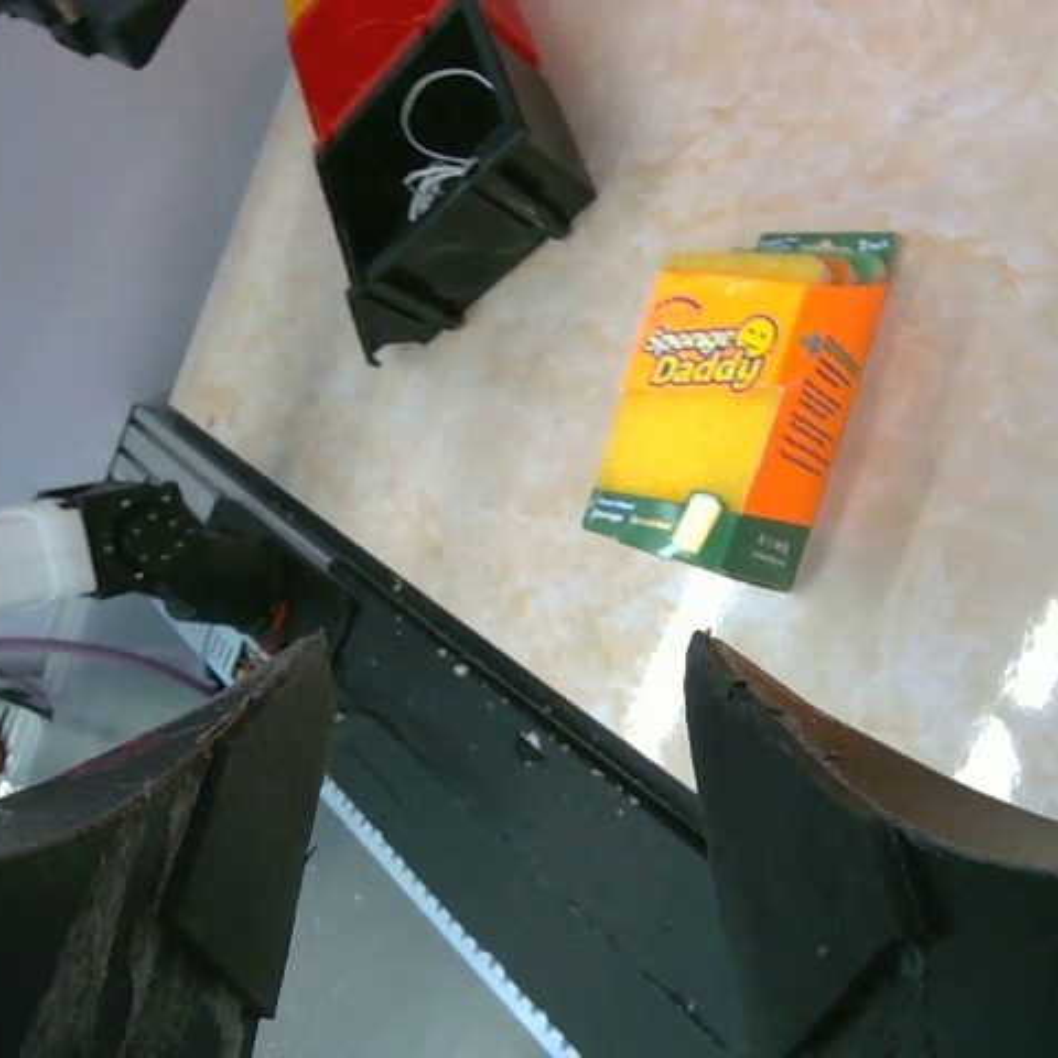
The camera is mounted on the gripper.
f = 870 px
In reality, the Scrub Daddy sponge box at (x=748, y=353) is 3.7 inches wide.
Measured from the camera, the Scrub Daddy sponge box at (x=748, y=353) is 13.0 inches away.
